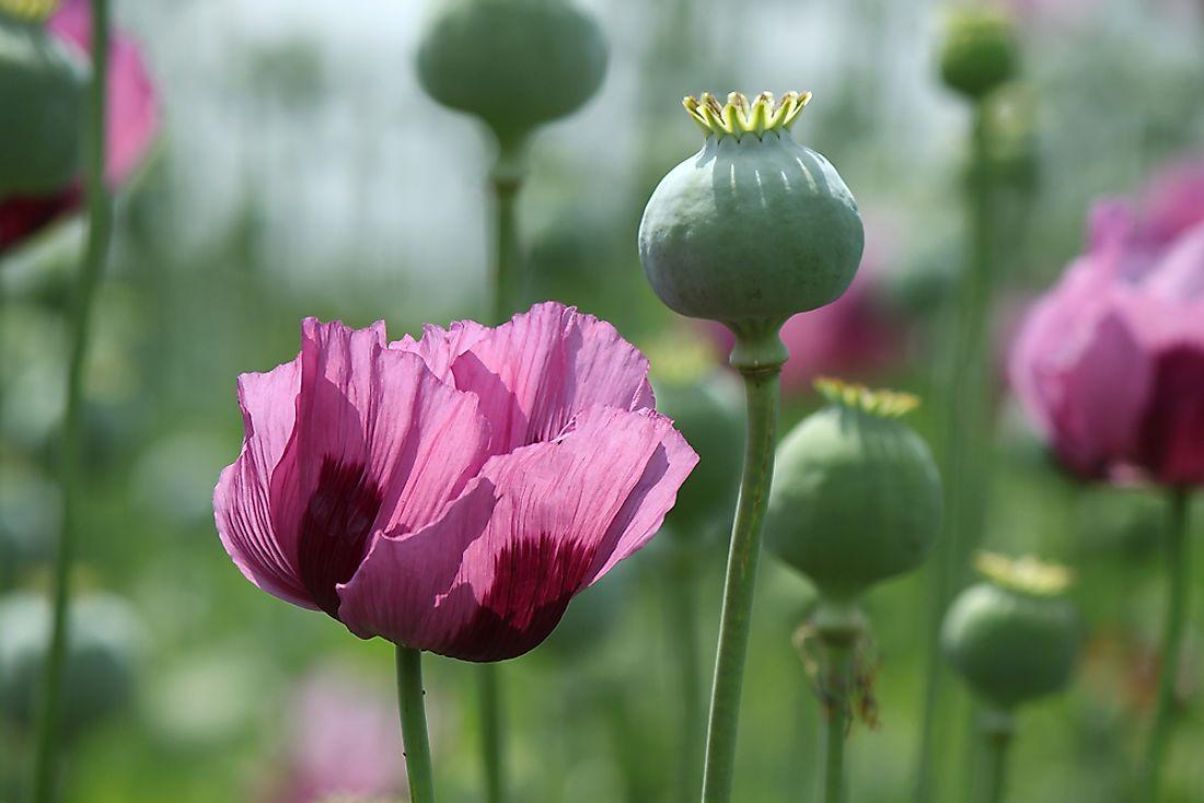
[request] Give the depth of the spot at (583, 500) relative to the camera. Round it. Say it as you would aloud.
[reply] forty-six centimetres
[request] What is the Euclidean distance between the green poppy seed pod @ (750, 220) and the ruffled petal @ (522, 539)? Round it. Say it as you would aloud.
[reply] seven centimetres
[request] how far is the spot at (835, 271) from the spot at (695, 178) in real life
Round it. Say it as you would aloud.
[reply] three centimetres
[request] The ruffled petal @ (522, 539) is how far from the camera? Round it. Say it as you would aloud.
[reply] forty-six centimetres
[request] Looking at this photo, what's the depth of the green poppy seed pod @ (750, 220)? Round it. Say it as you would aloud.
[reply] forty-six centimetres
